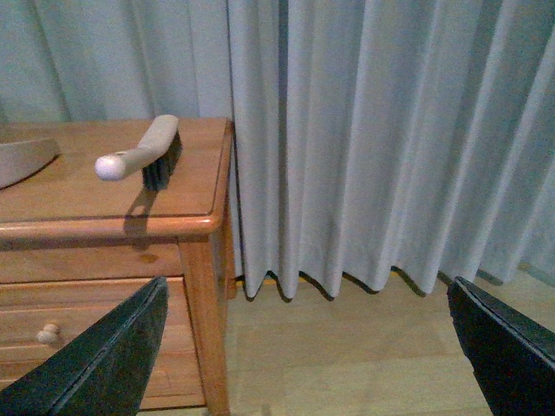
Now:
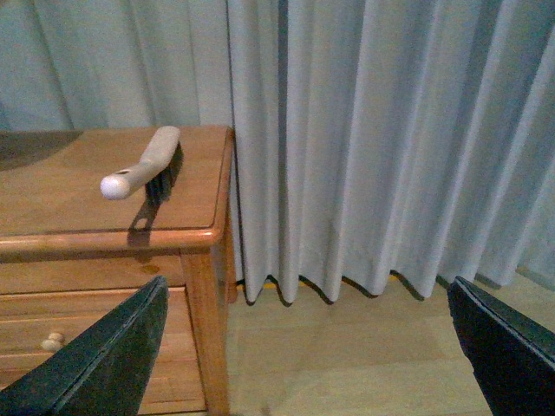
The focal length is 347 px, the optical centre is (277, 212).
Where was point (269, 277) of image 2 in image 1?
[269, 273]
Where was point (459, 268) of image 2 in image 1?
[460, 264]
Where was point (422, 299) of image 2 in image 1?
[424, 295]
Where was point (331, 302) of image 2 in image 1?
[332, 298]
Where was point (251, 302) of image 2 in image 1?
[251, 297]
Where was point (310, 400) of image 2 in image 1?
[309, 397]
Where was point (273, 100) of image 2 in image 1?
[274, 92]
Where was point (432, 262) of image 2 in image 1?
[433, 258]
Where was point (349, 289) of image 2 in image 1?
[349, 285]
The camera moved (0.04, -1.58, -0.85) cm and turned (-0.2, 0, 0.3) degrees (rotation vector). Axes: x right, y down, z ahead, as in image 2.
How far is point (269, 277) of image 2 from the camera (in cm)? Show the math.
In image 1: (269, 273)
Lens distortion: small
With the camera's turn undone = (269, 273) rotated by (0.2, 0, -0.3) degrees = (269, 272)
Disparity in y = 272 − 277 = -5 px, too small to triangulate
Depth ≈ 109.1 cm
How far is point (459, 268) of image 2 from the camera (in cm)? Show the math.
In image 1: (460, 264)
Lens distortion: small
With the camera's turn undone = (460, 264) rotated by (0.2, 0, -0.3) degrees = (460, 262)
Disparity in y = 262 − 268 = -6 px, too small to triangulate
Depth ≈ 98.5 cm
